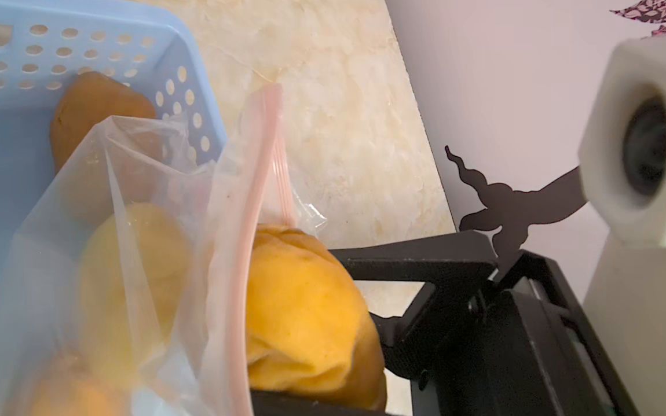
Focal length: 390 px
How far does the camera sit from the point at x=380, y=178? (in centimetres) Number only.
Answer:
52.6
Which one is farther, camera-wise: the point at x=292, y=96 or the point at x=69, y=21?
Answer:
point at x=292, y=96
What's the distance to the point at x=497, y=195 from the camera position? (in centimetres) Number only.
Answer:
67.6
Which has the lower depth value, the point at x=176, y=102 or the point at x=548, y=211?
Answer:
point at x=176, y=102
How far does the point at x=535, y=87 lie from the point of view of this shot? (in centimetres) Number only.
Answer:
64.0
Measure the straight-line distance from the point at x=535, y=87 to the point at x=69, y=21. (in centimetres) Number only.
Answer:
62.3
